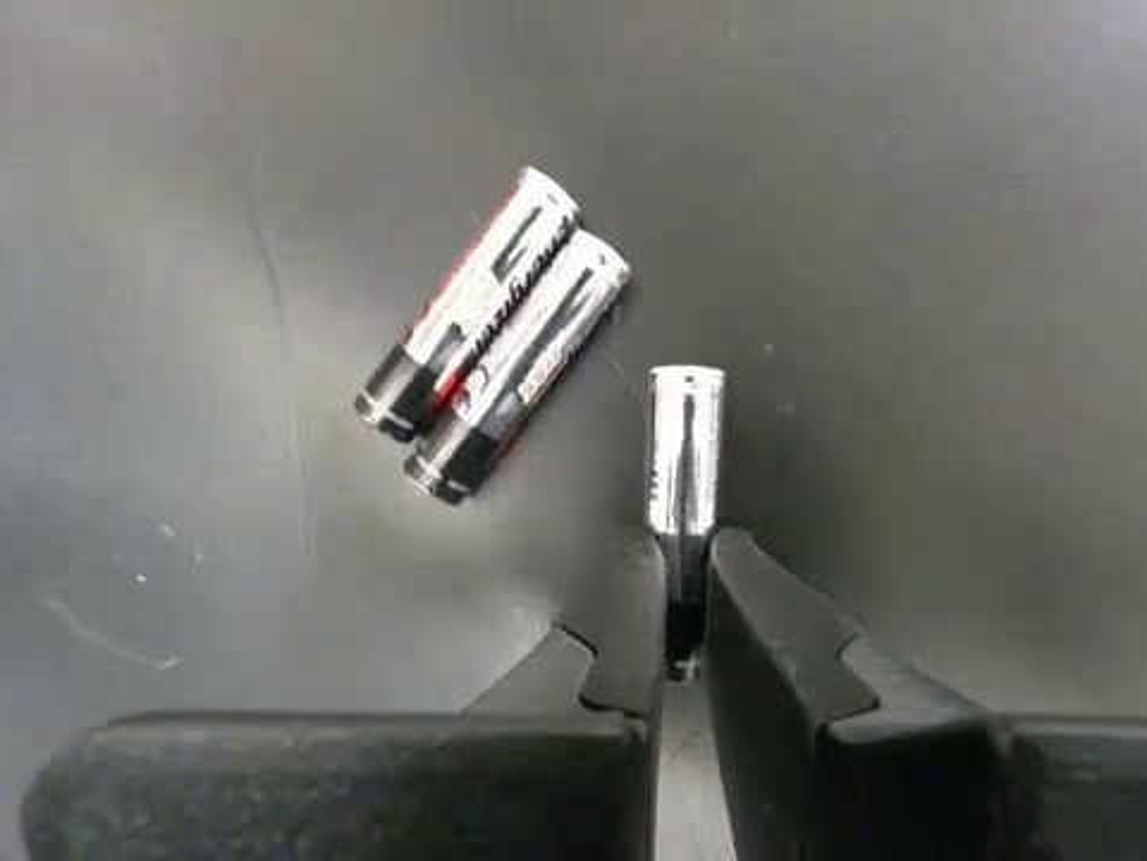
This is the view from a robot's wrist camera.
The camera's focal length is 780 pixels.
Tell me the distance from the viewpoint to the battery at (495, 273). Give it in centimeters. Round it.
11
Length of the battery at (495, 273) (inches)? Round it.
2
